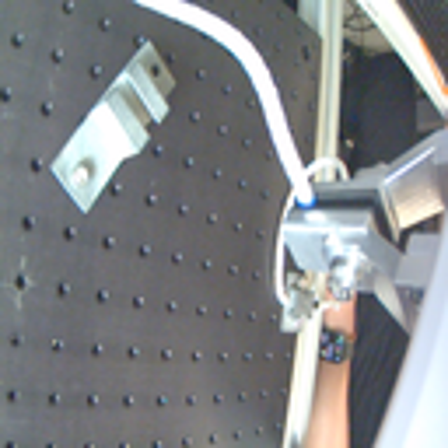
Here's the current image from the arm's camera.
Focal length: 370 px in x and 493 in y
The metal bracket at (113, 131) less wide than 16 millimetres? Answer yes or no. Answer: no
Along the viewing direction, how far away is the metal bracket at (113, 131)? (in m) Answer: The depth is 0.20 metres.
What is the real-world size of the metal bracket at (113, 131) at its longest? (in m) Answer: 0.08 metres, roughly.
